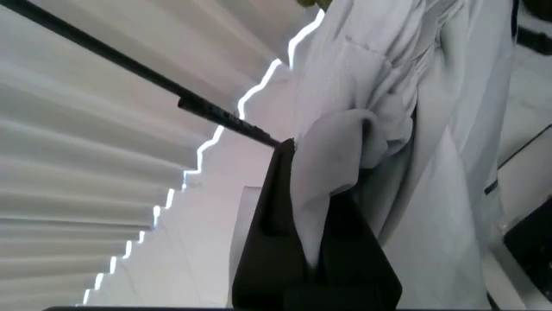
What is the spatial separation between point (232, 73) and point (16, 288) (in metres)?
1.795

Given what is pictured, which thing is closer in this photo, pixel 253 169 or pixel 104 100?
pixel 104 100

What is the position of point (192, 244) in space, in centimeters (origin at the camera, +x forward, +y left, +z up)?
(154.9, 45.3, -48.1)

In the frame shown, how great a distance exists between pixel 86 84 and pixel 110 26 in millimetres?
248

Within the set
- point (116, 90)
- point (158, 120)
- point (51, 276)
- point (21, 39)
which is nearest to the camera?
point (21, 39)

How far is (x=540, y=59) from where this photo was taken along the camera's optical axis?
0.837 m

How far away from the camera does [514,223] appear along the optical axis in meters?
0.590

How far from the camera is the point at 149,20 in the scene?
106.3 centimetres

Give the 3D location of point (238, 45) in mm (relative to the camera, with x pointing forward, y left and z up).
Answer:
(1321, 170, 530)

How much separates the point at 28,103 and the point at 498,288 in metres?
1.523

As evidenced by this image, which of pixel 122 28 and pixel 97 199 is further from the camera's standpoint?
pixel 97 199

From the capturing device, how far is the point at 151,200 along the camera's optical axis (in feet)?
5.518

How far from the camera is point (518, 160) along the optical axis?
0.609m

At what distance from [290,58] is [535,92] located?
99.5 centimetres

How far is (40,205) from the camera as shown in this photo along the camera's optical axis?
50.08 inches

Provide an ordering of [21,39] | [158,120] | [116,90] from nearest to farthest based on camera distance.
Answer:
[21,39]
[116,90]
[158,120]

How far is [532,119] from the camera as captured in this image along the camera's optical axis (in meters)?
0.815

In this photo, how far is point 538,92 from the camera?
0.822 m

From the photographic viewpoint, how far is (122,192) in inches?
59.40

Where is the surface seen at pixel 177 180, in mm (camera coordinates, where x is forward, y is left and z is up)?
(1683, 585, -137)

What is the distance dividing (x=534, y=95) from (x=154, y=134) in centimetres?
151.4

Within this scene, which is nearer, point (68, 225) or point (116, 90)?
point (116, 90)

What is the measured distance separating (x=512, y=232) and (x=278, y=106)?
41.91 inches
